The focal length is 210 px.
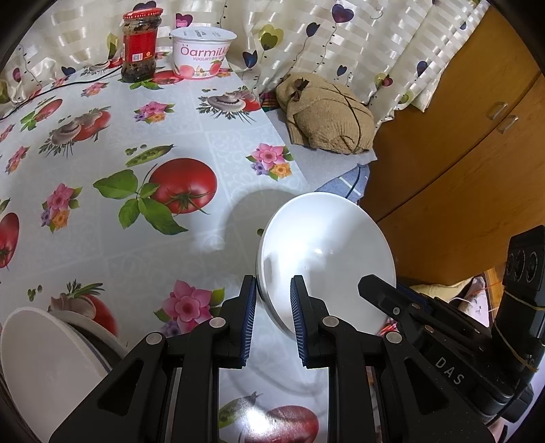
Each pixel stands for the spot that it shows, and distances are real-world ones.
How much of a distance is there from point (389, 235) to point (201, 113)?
886mm

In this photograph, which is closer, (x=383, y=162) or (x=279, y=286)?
(x=279, y=286)

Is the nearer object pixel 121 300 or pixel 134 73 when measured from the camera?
pixel 121 300

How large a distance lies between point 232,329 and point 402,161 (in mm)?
864

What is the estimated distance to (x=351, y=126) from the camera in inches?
17.49

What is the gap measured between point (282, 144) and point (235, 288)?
18.0cm

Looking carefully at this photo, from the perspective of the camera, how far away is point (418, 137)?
0.584 m

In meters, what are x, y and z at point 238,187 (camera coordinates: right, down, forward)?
(-0.033, -0.042, 0.207)

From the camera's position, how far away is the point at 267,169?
0.230 m

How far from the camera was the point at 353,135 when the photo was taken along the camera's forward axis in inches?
17.64

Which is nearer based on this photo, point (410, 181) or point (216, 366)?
point (216, 366)

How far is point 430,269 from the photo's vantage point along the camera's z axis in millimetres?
687

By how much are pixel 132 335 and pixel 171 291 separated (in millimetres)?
50

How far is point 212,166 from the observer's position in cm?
20.8

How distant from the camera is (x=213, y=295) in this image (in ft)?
0.511

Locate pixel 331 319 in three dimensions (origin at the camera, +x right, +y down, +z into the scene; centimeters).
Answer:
(2.5, 3.7, 7.8)

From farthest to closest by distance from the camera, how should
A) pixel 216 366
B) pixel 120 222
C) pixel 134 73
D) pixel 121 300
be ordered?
pixel 134 73, pixel 120 222, pixel 121 300, pixel 216 366

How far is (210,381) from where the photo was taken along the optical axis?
0.050 metres

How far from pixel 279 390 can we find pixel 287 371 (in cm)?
1.9

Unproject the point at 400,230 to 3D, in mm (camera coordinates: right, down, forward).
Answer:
(559, 5, 782)

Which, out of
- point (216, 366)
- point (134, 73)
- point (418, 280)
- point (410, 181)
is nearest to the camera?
point (216, 366)

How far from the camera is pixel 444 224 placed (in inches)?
23.46

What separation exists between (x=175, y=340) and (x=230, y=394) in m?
0.100
